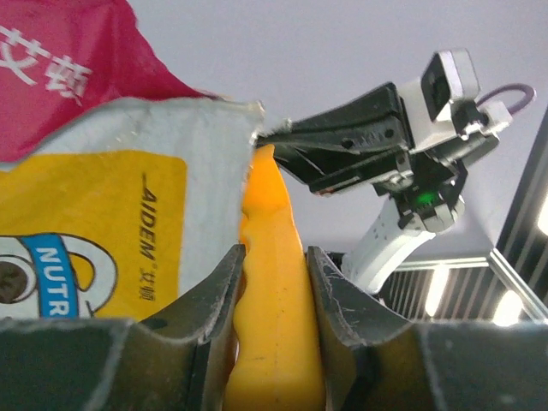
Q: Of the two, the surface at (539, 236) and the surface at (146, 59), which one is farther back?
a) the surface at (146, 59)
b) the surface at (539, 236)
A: b
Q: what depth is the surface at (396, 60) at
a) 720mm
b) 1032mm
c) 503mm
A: a
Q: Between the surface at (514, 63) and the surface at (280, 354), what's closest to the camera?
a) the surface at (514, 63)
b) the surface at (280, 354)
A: b
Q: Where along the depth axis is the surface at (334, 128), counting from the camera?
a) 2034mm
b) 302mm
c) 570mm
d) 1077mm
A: b
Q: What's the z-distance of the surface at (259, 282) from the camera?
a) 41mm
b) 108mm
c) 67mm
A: b
